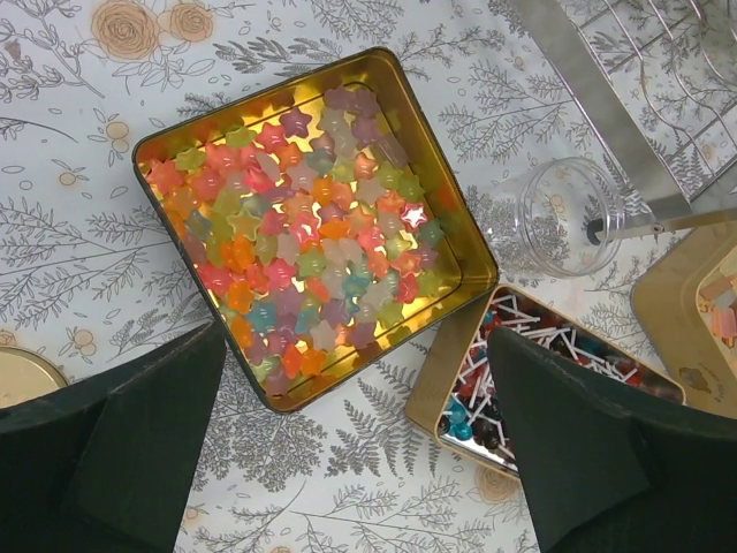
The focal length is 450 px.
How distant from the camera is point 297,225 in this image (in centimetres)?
29.8

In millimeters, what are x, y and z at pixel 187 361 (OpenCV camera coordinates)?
(-45, 21, 119)

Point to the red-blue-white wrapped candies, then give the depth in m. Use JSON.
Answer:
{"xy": [462, 431], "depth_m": 0.327}

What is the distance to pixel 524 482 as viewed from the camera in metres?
0.117

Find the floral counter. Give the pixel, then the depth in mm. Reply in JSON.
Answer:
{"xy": [69, 265], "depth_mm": 272}

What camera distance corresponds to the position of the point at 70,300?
0.891ft

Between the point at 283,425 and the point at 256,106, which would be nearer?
the point at 256,106

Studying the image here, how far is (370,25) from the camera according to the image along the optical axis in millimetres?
331

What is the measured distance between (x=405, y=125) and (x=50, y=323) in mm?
255

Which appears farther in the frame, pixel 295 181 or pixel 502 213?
pixel 502 213

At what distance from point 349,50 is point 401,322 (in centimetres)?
20.0

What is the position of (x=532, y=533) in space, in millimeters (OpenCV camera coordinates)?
(139, 203, 358)

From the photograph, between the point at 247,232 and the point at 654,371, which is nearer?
the point at 247,232

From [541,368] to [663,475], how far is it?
0.043 meters

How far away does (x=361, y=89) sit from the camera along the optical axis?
1.046 feet

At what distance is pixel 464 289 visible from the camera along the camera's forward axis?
319 millimetres

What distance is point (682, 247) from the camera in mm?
399

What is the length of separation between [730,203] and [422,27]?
0.243 m

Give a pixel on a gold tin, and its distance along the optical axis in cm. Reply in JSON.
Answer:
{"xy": [466, 248], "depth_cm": 31.5}

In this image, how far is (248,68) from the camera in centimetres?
30.5

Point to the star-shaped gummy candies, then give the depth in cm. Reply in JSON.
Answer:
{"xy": [305, 236], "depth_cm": 29.9}
